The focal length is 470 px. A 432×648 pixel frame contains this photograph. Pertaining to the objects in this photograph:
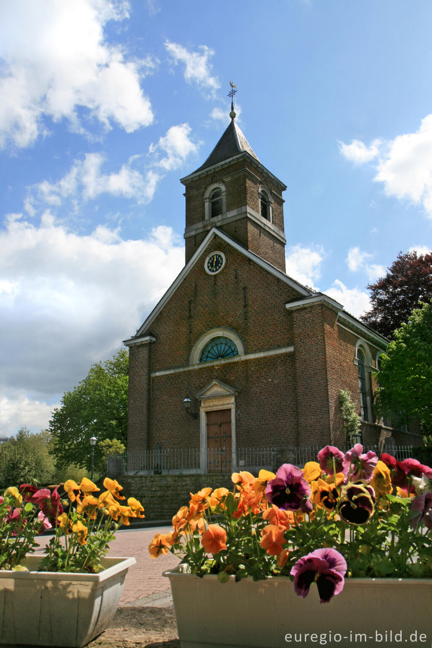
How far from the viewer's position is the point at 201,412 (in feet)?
62.8

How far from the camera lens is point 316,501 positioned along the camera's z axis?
9.62 feet

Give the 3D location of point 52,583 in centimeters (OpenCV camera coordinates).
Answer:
(-114, 182, 330)

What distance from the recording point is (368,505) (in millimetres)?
2654

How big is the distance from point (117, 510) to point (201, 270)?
17.9 meters

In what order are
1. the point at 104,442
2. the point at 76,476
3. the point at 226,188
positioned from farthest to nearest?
the point at 76,476
the point at 104,442
the point at 226,188

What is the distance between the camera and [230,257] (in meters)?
20.2

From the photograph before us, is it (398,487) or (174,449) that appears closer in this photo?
(398,487)

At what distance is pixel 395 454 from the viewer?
1897 centimetres

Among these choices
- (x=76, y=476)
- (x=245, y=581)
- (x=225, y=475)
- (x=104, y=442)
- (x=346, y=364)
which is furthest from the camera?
(x=76, y=476)

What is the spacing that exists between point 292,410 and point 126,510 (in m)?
13.7

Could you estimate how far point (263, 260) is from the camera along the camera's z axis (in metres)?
19.2

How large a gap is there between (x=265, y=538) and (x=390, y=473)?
37.7 inches

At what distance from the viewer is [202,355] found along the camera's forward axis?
20078mm

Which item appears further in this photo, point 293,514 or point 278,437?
point 278,437

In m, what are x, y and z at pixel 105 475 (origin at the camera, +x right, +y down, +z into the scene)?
(-4.78, 6.53, 20.34)

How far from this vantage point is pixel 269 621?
9.00 feet

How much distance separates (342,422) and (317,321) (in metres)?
3.67

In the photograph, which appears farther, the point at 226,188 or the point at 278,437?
the point at 226,188

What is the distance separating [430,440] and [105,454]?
20.7 meters

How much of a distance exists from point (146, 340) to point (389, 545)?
19.2m

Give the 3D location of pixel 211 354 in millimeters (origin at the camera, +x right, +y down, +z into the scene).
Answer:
(-168, 1267, 19797)

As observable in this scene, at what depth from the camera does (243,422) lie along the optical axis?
18.0 m
